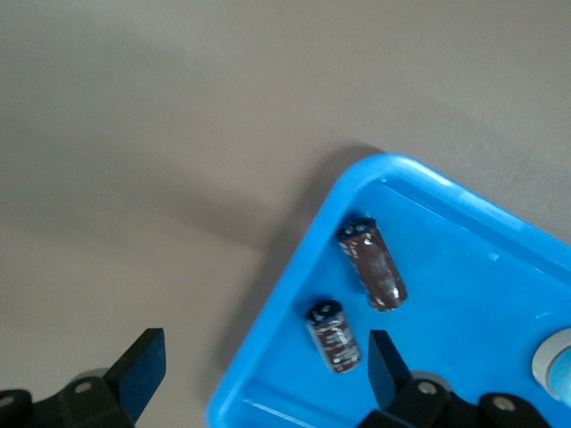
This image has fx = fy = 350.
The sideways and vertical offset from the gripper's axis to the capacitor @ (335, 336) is 4.3 cm to the right and 2.9 cm down.
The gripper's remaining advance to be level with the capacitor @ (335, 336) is 7.8 cm.
